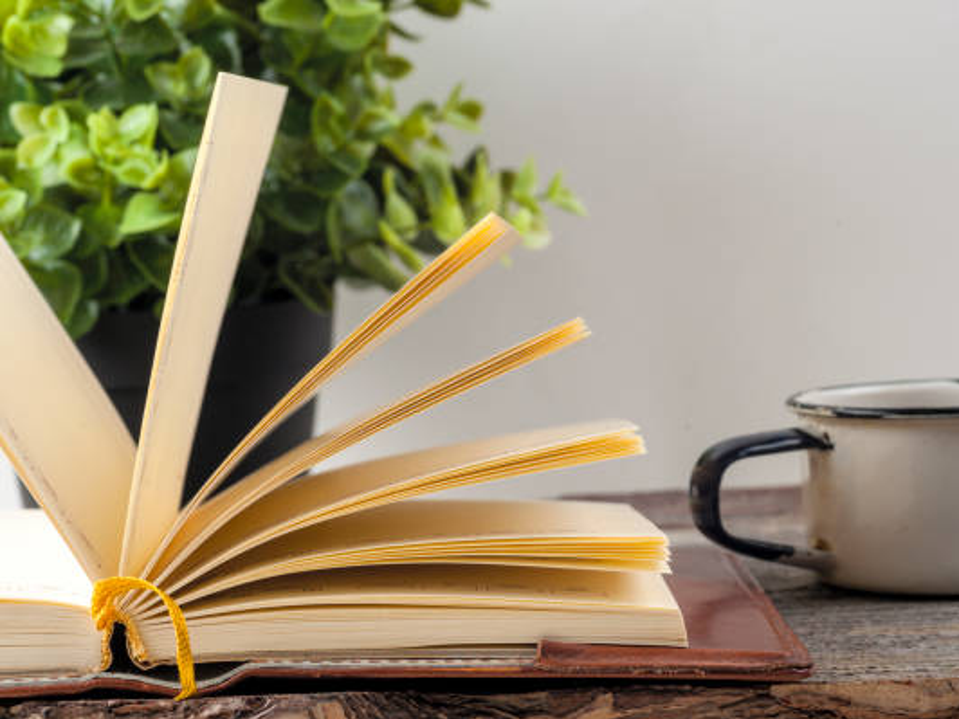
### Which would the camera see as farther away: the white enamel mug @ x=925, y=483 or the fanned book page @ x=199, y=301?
white enamel mug

